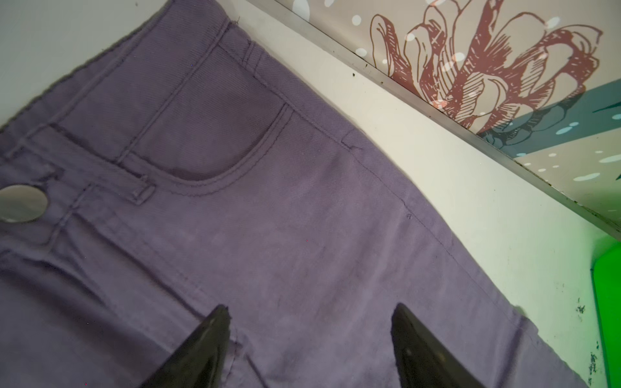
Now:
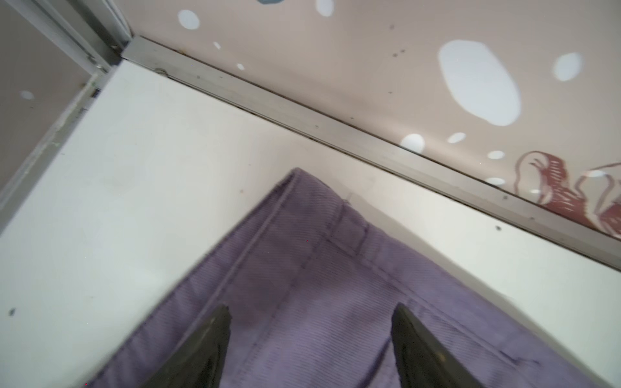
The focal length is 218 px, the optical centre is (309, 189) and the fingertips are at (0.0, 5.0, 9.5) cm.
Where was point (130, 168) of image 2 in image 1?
out of view
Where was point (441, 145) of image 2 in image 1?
[321, 12]
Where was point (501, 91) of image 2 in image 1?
out of view
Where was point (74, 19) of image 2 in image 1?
out of view
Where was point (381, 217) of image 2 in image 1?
[268, 51]
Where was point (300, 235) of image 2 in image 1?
[191, 32]
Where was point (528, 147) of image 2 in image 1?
[373, 10]
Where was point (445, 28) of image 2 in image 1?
out of view
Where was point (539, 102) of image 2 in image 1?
out of view
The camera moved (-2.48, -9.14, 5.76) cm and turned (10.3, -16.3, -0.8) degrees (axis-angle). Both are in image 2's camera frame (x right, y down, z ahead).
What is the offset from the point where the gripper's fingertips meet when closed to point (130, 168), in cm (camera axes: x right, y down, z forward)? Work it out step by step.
In image 1: out of view, so can't triangulate
Estimated depth ≈ 13.7 cm
Right of the camera = (x - centre x) · depth / focal length = (130 - 309) · 13.7 / 218 = -11.2 cm
Down from the camera = (y - centre y) · depth / focal length = (168 - 189) · 13.7 / 218 = -1.3 cm
From the fingertips = (right, down, depth) - fingertips = (-11.2, -1.3, 13.7) - (0.0, 5.0, 9.5) = (-11.2, -6.3, 4.2) cm
Would closing now pinch that exact spot? no
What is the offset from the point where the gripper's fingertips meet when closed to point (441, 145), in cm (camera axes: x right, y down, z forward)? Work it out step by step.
In image 1: (321, 12)
Lens distortion: small, but non-square pixels can throw off triangulation
Estimated depth ≈ 16.8 cm
Right of the camera ≈ 10.2 cm
Down from the camera ≈ -3.2 cm
From the fingertips = (right, down, depth) - fingertips = (10.2, -3.2, 16.8) - (0.0, 5.0, 9.5) = (10.2, -8.2, 7.3) cm
Would closing now pinch that exact spot? no
